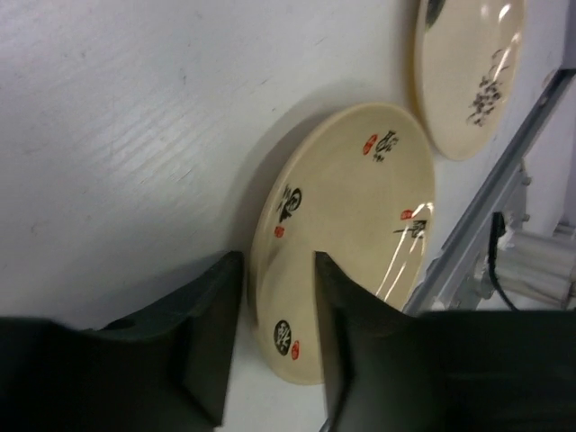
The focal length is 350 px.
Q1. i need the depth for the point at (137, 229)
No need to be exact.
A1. Close to 12 cm.

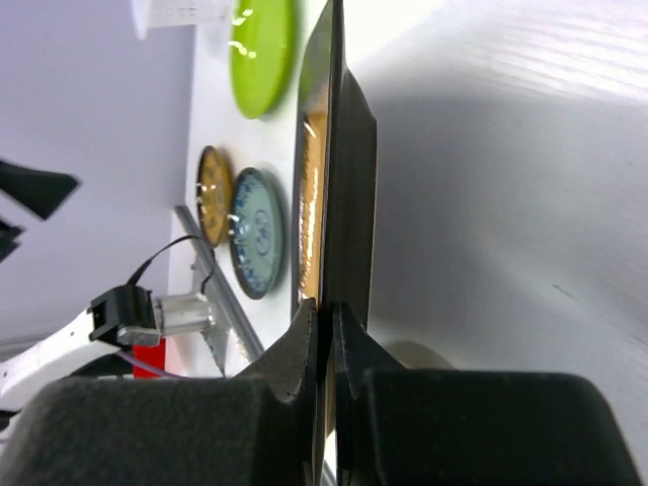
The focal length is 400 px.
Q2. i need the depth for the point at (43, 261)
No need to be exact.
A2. Close to 78 cm.

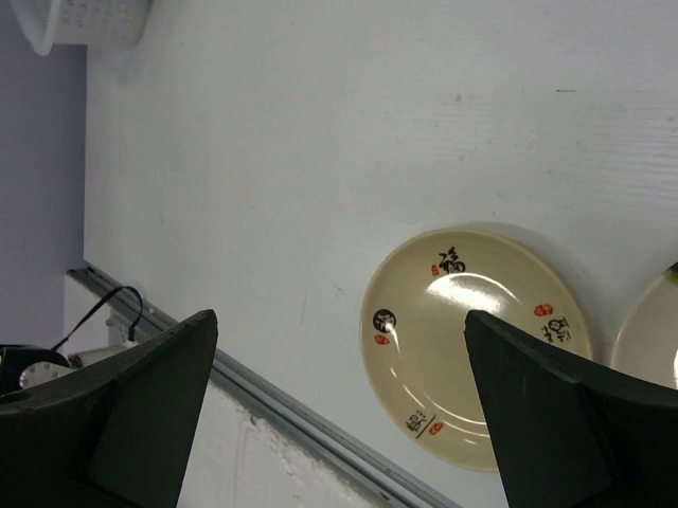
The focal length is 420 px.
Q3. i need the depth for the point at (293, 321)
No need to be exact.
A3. Close to 37 cm.

